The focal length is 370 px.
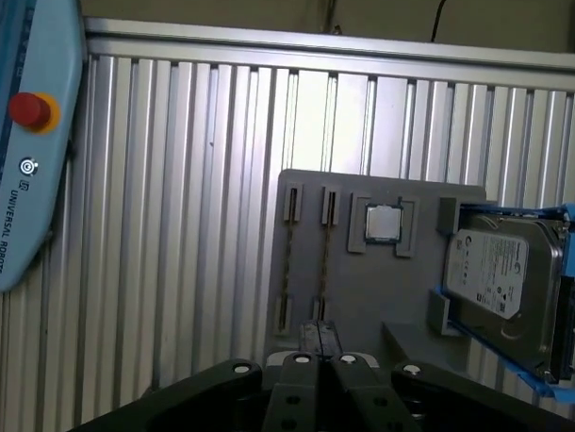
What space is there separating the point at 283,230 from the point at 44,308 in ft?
0.861

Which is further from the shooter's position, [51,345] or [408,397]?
[51,345]

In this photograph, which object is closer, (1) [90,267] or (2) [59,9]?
(2) [59,9]

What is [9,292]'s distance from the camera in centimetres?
38.4

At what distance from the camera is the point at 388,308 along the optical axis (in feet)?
1.215

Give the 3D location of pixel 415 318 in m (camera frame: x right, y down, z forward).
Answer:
(0.128, 0.103, 0.371)

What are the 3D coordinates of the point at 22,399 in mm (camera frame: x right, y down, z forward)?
(-276, 191, 385)

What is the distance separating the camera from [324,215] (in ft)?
1.164

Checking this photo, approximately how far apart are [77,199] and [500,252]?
1.267ft

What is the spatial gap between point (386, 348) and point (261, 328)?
12.8 cm

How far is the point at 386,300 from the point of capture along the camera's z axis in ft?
1.213

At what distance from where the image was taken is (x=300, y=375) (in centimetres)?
10.1

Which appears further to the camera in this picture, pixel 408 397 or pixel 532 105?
pixel 532 105

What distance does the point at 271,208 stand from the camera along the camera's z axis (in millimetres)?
373

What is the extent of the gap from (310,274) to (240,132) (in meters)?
0.158

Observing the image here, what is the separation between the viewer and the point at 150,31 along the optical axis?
0.366 metres

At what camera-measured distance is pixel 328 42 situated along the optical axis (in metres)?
0.365
